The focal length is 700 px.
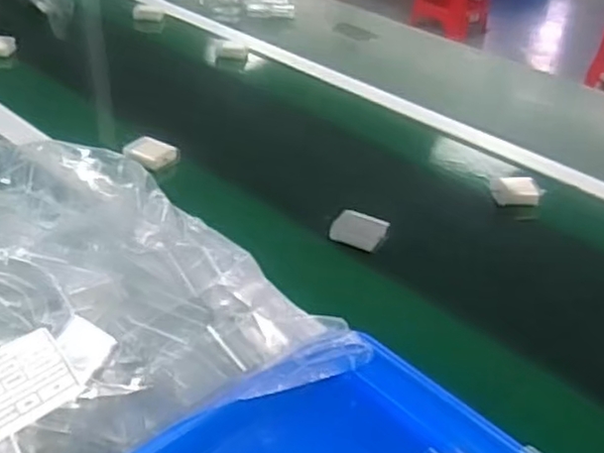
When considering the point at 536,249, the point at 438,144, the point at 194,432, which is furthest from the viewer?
the point at 438,144

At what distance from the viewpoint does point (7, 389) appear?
1.418ft

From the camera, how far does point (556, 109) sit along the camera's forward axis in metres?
1.093

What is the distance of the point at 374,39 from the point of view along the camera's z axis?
127.4cm

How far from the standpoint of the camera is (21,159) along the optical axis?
2.414 ft

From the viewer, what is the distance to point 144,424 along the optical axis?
481mm

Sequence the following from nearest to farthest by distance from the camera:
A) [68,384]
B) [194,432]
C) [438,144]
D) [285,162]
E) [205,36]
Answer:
[68,384] < [194,432] < [438,144] < [285,162] < [205,36]

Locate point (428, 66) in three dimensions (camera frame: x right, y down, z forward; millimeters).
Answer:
(226, -284, 1226)

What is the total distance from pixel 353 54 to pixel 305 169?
368 millimetres

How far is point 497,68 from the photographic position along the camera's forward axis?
3.802 feet

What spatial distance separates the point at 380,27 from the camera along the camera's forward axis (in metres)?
1.278

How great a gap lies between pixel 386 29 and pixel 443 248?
24.38 inches

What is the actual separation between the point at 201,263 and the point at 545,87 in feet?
2.541

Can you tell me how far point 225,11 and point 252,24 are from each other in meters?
0.053

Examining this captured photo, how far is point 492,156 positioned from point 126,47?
37.15 inches

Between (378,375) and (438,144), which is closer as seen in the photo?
(378,375)

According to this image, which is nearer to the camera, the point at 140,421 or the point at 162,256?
the point at 140,421

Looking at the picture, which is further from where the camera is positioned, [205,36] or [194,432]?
[205,36]

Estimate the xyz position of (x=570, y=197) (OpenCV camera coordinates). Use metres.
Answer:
(0.310, -0.033, 0.781)

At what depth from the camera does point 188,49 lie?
128.1 cm

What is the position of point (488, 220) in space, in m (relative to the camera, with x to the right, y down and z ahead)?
(0.219, -0.007, 0.801)

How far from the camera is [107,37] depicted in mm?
1543

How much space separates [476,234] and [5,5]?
2.143 metres
